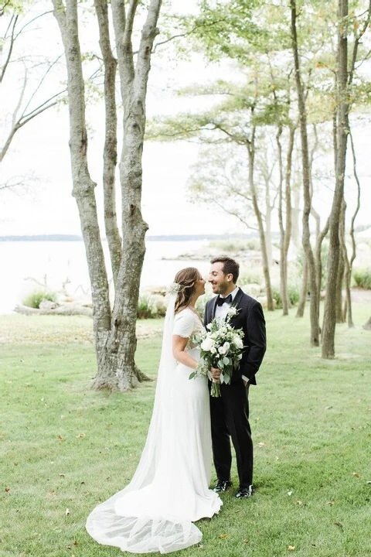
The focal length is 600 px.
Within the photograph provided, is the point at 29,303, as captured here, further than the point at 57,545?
Yes

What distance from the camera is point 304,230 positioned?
13055mm

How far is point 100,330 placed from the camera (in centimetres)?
932

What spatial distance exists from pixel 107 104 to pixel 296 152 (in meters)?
19.3

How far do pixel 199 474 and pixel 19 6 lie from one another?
926 cm

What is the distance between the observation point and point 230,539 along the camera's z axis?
4.35 m

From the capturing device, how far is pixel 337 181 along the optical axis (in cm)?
1152

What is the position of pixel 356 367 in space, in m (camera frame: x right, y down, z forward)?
(3.21, 1.66, 11.32)

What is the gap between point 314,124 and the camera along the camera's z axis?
19.3 metres

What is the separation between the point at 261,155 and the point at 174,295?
81.1ft

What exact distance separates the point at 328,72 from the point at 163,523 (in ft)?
52.3

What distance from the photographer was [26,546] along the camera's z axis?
435 centimetres

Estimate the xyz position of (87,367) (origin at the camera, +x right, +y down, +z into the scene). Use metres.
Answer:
(-1.84, 1.67, 11.41)

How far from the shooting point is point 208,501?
15.9ft

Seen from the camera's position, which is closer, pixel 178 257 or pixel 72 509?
pixel 72 509

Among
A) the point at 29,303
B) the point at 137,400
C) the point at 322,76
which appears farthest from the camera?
the point at 29,303

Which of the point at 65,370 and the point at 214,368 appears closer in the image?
the point at 214,368

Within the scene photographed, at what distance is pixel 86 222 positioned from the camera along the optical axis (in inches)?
368

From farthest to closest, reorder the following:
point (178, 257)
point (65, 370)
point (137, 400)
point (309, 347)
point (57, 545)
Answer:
point (178, 257) → point (309, 347) → point (65, 370) → point (137, 400) → point (57, 545)

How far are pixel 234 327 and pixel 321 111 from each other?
11.5 meters

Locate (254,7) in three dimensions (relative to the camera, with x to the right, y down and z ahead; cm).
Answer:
(127, -498, 1112)

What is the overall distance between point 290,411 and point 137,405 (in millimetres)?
2096

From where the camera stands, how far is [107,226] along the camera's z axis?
10.3 m
